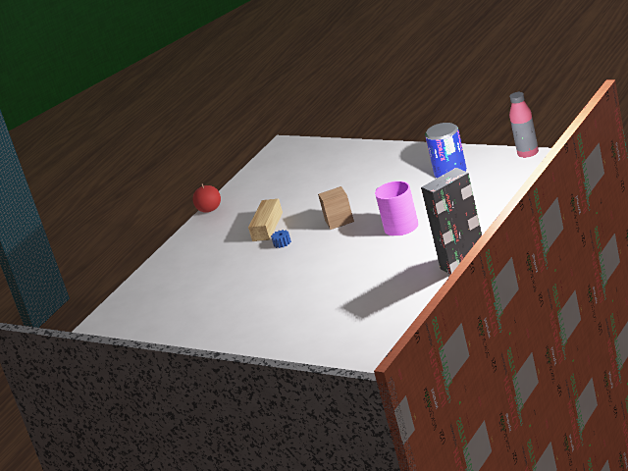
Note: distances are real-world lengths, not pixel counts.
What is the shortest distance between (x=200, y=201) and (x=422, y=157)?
51.6 centimetres

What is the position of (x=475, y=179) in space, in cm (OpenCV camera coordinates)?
(35.4, -12.4, 367.4)

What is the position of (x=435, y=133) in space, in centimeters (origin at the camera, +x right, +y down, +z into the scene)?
(26.5, -22.2, 366.2)

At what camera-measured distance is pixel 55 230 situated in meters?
5.868

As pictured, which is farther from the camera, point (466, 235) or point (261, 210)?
point (261, 210)

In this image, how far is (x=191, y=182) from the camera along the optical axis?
5940 millimetres

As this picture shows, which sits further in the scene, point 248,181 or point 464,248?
point 248,181

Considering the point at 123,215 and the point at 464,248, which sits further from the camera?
the point at 123,215

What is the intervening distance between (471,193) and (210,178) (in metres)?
2.705

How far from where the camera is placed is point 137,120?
256.90 inches

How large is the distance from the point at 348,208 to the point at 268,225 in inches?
7.17

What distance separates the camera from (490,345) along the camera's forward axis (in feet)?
10.304

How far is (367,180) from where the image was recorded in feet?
12.441

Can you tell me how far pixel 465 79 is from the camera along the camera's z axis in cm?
612.8

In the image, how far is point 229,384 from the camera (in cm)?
303.4

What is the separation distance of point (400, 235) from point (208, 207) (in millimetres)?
509

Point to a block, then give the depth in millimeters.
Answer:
[265,220], 3658 millimeters

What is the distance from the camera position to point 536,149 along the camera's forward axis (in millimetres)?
3703
